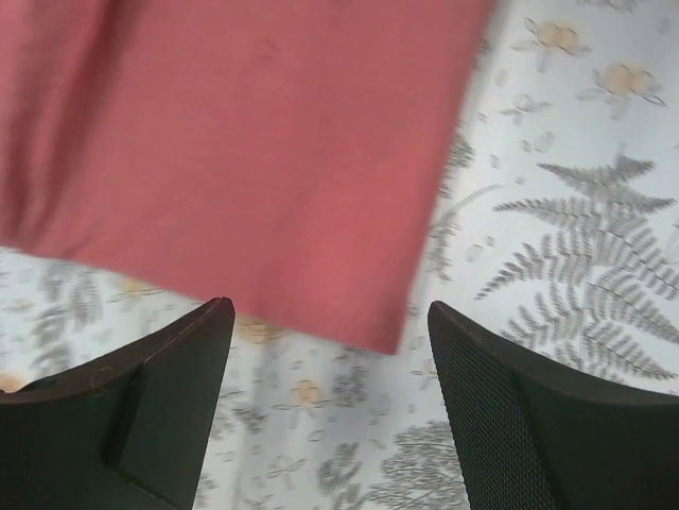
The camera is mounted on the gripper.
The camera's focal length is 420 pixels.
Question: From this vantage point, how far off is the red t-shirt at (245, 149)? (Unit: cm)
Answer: It's about 20.3 cm away.

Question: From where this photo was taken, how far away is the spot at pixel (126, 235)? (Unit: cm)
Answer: The spot at pixel (126, 235) sits about 21.5 cm away.

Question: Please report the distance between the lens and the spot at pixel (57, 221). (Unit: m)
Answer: 0.216 m, roughly.

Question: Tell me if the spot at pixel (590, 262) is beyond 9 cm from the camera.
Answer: yes

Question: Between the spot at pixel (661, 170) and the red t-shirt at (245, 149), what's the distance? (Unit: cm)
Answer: Looks like 19.3 cm.

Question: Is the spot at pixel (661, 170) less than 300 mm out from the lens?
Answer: yes

